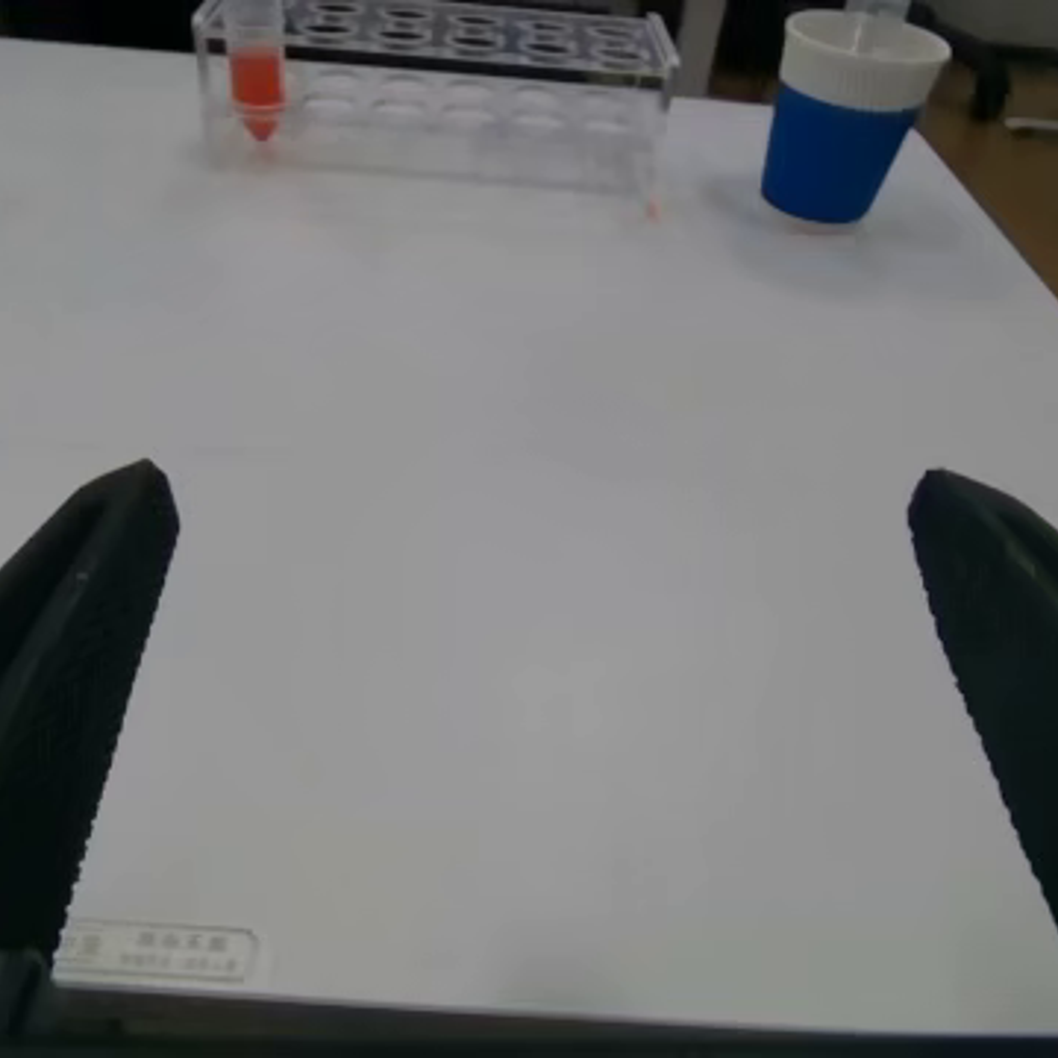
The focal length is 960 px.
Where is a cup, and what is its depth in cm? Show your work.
Pixel: (862, 63)
Edge pixels: (776, 109), (907, 128)
Span in pixels = sqrt((907 - 776)**2 + (128 - 109)**2) = 132 px
Physical span ~ 6.3 cm
Depth = focal length * physical span / span in pixels = 960 * 6.3 / 132 = 45.8 cm
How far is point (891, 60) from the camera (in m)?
0.430
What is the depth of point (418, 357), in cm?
39.3
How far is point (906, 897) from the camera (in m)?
0.238
